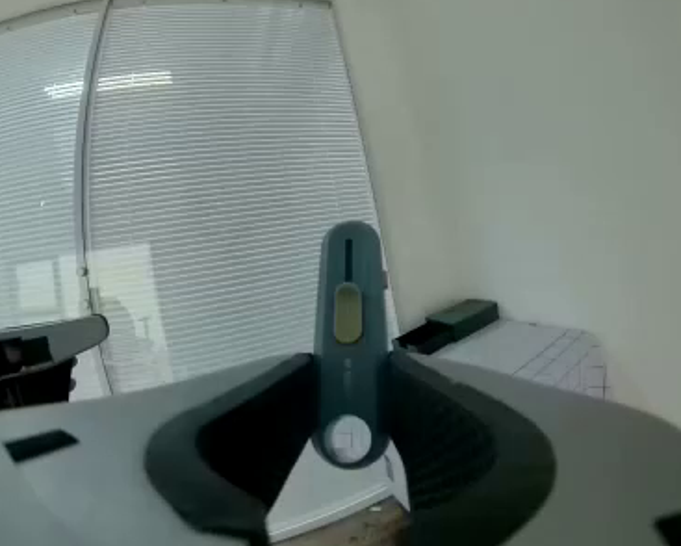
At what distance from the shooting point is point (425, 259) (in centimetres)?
114.3

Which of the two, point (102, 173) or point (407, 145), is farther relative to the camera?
point (407, 145)

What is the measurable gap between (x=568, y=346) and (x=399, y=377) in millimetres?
813

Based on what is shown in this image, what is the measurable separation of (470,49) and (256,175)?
0.91 m

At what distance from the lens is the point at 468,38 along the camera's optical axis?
2.383ft

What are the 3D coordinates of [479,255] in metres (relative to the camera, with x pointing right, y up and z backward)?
(0.531, 0.055, -1.003)

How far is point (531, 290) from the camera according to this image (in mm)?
823

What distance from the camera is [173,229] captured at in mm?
854

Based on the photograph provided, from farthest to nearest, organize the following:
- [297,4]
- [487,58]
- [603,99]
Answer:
[297,4]
[487,58]
[603,99]

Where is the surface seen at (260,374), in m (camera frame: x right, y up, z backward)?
(-0.027, -0.035, -0.093)

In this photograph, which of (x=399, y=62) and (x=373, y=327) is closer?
(x=373, y=327)

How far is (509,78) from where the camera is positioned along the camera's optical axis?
0.66 m

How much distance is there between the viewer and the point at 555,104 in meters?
0.57

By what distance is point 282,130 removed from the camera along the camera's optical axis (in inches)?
37.97

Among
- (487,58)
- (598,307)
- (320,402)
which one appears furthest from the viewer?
(487,58)

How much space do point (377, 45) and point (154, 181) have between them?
1144 millimetres

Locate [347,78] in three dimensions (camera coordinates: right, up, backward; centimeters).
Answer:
(2.7, 84.1, -103.8)

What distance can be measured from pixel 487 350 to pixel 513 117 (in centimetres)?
72.9

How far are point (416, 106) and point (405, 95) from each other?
8.2 cm

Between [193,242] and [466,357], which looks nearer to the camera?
[466,357]

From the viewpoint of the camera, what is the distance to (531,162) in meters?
0.70

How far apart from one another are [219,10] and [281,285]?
1195mm

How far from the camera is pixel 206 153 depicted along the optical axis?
34.47 inches
